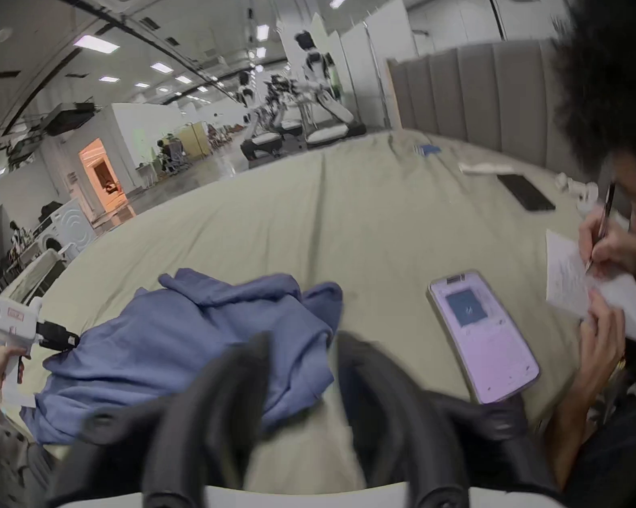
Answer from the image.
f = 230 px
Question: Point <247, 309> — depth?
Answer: 248 millimetres

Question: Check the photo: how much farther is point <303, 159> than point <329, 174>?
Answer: 254 millimetres

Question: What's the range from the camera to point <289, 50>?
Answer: 4255 millimetres

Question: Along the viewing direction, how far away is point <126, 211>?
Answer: 4187 millimetres

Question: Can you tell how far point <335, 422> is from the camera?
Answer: 162 millimetres

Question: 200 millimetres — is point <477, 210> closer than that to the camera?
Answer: no

